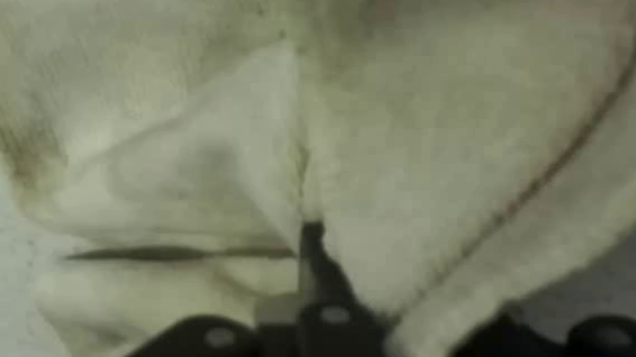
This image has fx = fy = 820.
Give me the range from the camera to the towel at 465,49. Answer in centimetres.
15.3 cm
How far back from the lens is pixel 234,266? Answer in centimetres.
21.7 cm
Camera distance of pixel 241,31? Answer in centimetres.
19.4 cm
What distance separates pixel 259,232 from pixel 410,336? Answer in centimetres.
8.4 cm
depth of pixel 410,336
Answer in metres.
0.129 m
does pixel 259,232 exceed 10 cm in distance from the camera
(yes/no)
Yes
